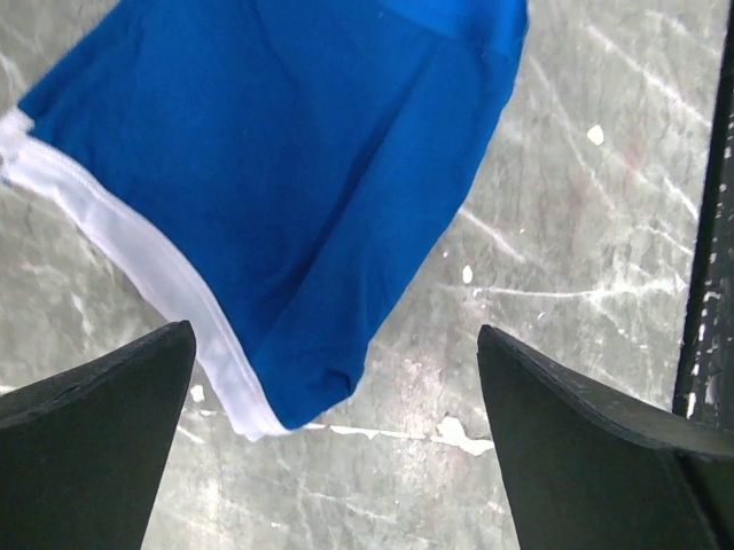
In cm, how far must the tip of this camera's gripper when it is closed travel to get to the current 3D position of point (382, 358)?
9.9

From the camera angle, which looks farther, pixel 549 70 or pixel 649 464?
pixel 549 70

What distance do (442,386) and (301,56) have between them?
6.78 inches

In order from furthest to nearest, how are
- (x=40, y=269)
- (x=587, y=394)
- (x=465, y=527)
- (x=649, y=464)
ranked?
(x=465, y=527) > (x=40, y=269) > (x=587, y=394) > (x=649, y=464)

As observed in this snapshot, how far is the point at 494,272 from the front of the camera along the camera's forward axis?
0.843ft

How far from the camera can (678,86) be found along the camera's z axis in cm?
28.2

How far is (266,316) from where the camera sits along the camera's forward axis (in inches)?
8.72

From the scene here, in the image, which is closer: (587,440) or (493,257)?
(587,440)

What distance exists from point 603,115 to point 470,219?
97 millimetres

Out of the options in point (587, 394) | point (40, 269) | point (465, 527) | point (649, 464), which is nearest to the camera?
point (649, 464)

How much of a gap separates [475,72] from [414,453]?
0.190 metres

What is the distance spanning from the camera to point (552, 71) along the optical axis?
26.5 centimetres

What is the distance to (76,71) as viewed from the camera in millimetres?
204

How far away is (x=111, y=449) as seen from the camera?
0.098 m

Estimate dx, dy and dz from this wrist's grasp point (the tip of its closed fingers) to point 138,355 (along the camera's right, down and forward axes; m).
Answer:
(-0.042, 0.000, -0.039)

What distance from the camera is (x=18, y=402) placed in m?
0.083

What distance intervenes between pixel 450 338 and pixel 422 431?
48mm

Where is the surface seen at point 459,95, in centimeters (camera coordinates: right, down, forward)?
(4.4, -8.6, 23.9)

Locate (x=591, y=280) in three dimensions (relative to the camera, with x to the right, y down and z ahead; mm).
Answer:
(121, 3, 269)

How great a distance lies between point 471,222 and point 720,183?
155 millimetres

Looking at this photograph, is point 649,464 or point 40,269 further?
point 40,269

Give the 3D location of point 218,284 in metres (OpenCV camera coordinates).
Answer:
(-0.065, 0.004, 0.215)

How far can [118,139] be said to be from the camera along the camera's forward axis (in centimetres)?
20.4

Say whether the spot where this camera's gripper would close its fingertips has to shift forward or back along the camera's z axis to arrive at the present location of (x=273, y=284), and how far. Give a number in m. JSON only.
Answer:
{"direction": "forward", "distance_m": 0.074}

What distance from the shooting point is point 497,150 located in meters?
0.258

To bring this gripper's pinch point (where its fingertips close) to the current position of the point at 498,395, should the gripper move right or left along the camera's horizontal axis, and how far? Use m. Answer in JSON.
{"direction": "right", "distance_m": 0.044}

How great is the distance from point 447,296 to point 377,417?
0.070 m
